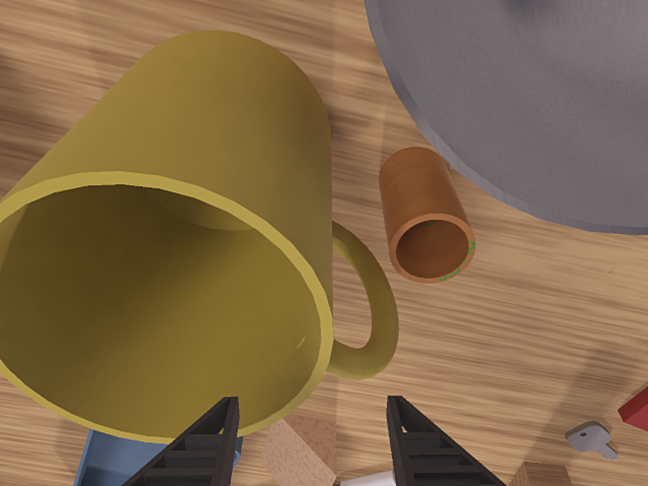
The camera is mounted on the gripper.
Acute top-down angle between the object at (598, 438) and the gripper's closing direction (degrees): 43
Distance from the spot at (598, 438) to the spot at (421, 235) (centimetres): 21
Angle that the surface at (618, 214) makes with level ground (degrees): 79
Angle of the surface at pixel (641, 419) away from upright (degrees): 90
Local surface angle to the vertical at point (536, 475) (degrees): 0
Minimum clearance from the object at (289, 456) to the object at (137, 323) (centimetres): 13
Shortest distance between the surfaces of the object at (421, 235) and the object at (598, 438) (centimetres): 19
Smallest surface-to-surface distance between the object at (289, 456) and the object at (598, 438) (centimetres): 15
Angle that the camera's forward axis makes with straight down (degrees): 35
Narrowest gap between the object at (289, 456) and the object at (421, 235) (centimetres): 16
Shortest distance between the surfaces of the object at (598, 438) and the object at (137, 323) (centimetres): 20
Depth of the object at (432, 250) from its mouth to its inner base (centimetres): 5
